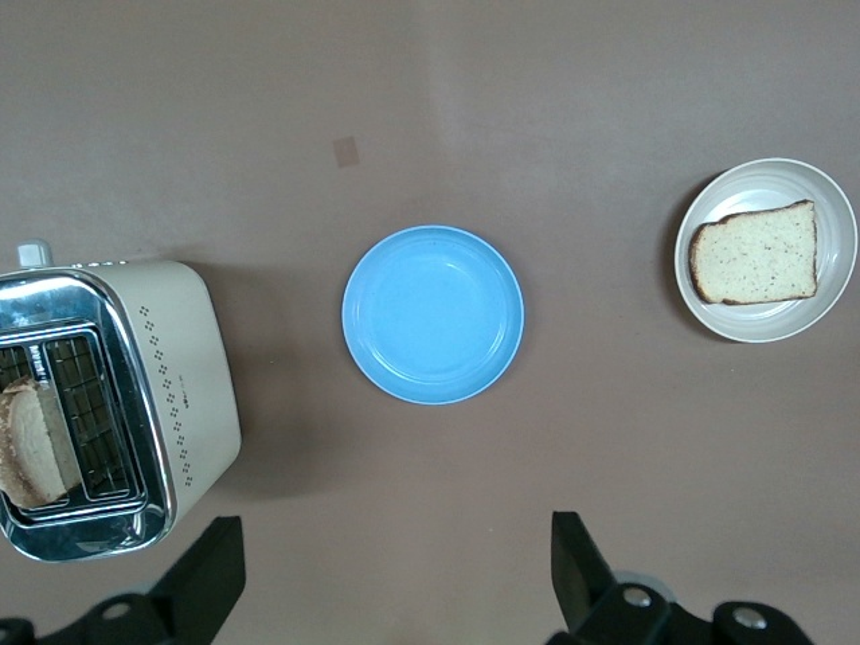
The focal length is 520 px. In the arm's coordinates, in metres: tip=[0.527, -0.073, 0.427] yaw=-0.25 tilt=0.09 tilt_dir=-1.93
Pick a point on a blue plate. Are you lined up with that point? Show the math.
Blue plate: at (434, 316)
Where the gripper would land: (428, 314)
Error right in the picture ~ 0.007 m
Error up in the picture ~ -0.002 m
Picture right, in the arm's axes = (cos(yaw), sin(yaw)) = (cos(-0.25), sin(-0.25)) = (0.969, -0.247)
Picture up, in the arm's axes = (-sin(yaw), cos(yaw)) = (0.247, 0.969)
Move = error right * picture right + error up * picture up = 0.007 * (0.969, -0.247) + (-0.002) * (0.247, 0.969) = (0.006, -0.004) m
Target = tip + move = (0.527, -0.073) + (0.006, -0.004) = (0.533, -0.077) m
Length of the move = sqrt(0.006**2 + (-0.004)**2) = 0.007 m
Lined up (within 0.02 m)? 0.007 < 0.02, so yes
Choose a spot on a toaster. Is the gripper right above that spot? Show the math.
Toaster: at (121, 336)
Where the gripper would land: (428, 314)
Error right in the picture ~ -0.243 m
Error up in the picture ~ 0.014 m (measured parallel to the ground, though from here the point appears below the landing spot)
Picture right, in the arm's axes = (cos(yaw), sin(yaw)) = (cos(-0.25), sin(-0.25)) = (0.969, -0.247)
Picture up, in the arm's axes = (-sin(yaw), cos(yaw)) = (0.247, 0.969)
Move = error right * picture right + error up * picture up = -0.243 * (0.969, -0.247) + 0.014 * (0.247, 0.969) = (-0.232, 0.074) m
Target = tip + move = (0.527, -0.073) + (-0.232, 0.074) = (0.295, 0.001) m
Length of the move = sqrt((-0.232)**2 + 0.074**2) = 0.244 m
Lined up (within 0.02 m)? 0.244 >= 0.02, so no
